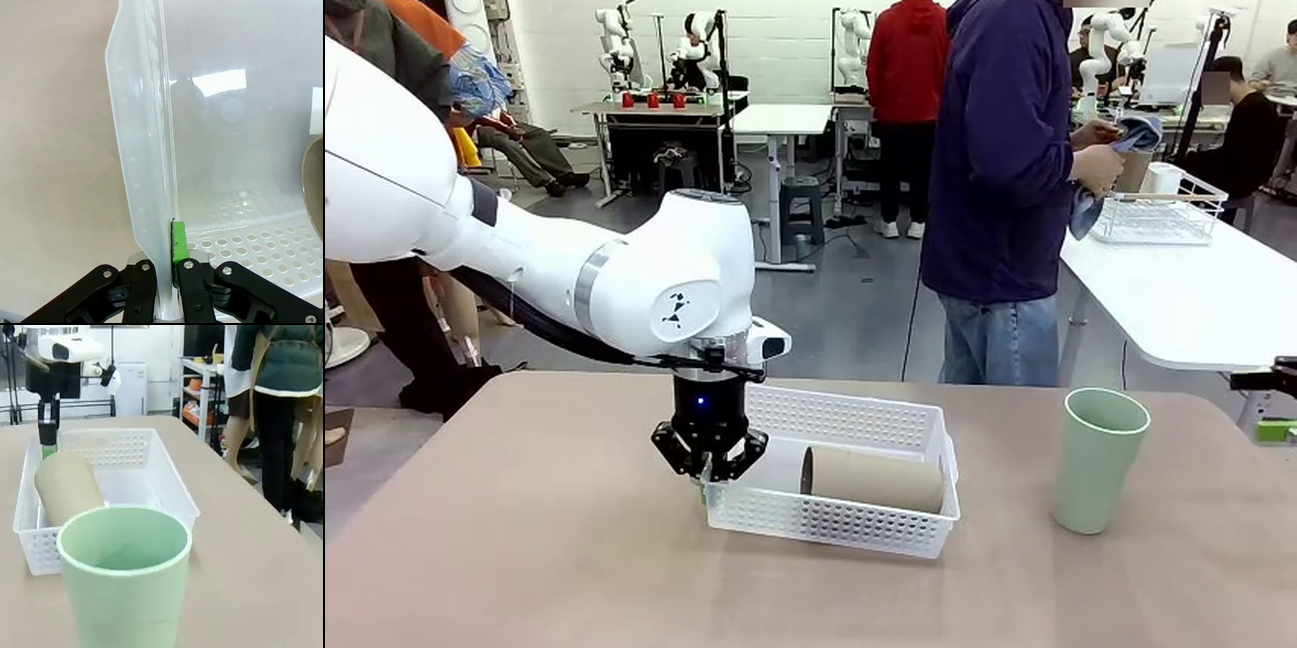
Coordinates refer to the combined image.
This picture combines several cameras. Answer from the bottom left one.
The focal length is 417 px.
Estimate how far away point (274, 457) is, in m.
2.10
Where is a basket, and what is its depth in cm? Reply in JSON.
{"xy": [169, 486], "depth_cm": 58.7}
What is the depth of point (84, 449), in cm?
68.7
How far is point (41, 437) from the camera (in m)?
0.60
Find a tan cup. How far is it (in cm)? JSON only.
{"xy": [64, 484], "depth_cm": 50.8}
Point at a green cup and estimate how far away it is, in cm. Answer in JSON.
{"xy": [126, 608], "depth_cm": 24.6}
